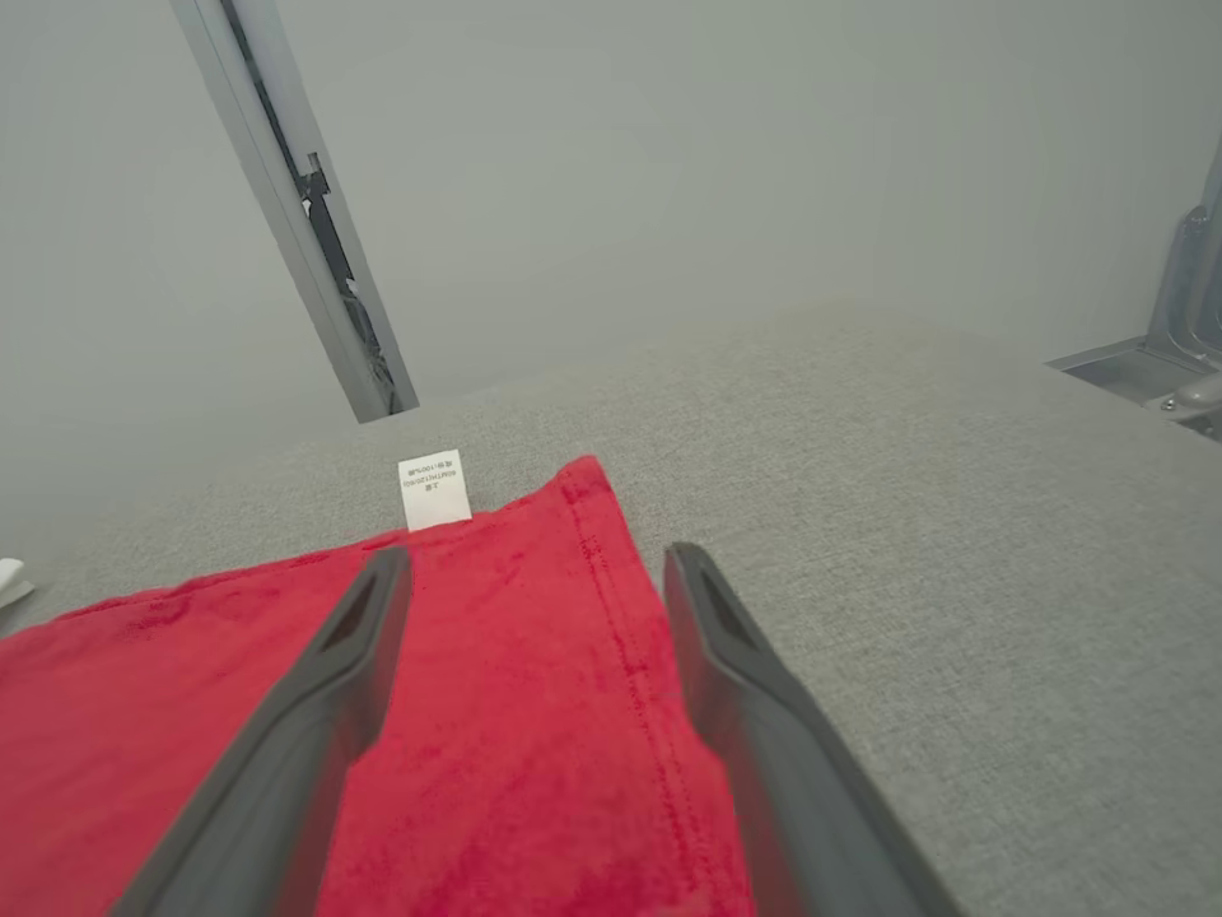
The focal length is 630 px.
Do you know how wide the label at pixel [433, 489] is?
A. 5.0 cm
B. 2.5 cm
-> B
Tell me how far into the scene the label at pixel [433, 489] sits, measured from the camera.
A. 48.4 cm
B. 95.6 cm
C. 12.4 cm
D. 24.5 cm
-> D
